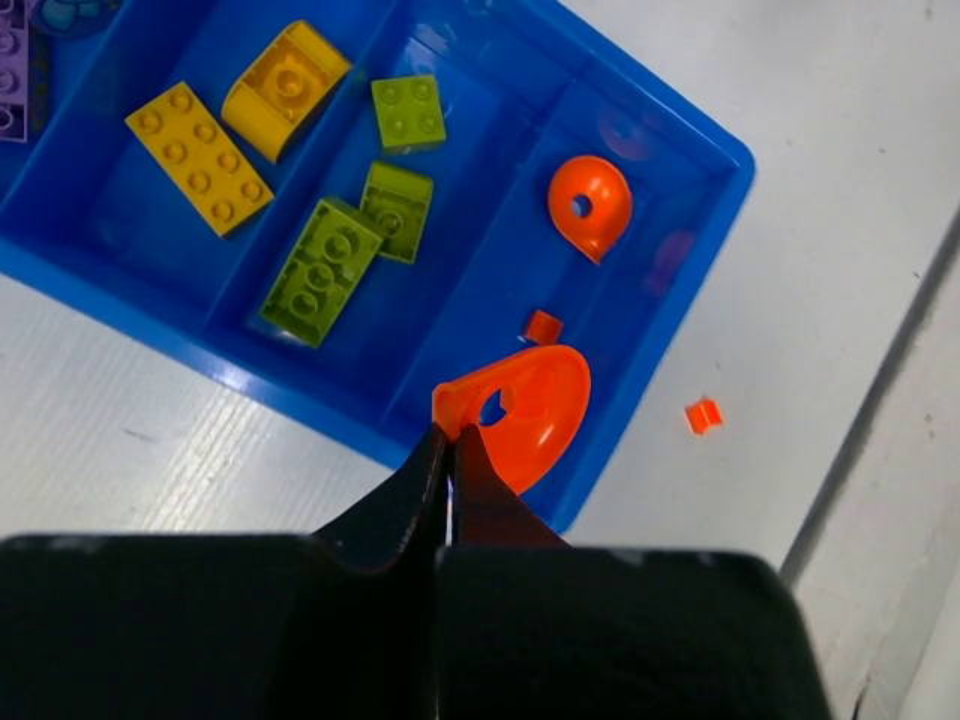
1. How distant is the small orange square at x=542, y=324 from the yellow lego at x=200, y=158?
approximately 18.6 cm
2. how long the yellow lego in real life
approximately 6.5 cm
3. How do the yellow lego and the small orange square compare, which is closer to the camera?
the yellow lego
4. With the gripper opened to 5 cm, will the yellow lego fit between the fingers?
yes
